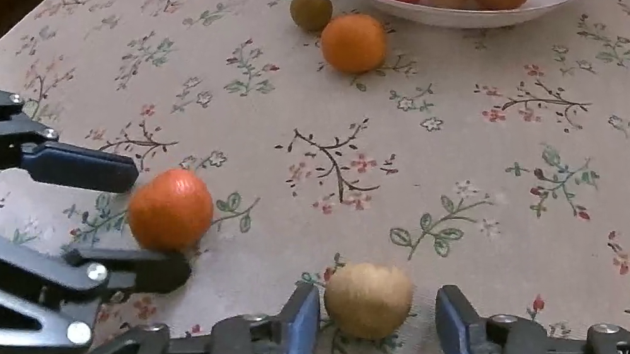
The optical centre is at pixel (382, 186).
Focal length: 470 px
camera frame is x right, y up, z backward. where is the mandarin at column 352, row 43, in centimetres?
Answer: (-1.2, 7.3, -23.3)
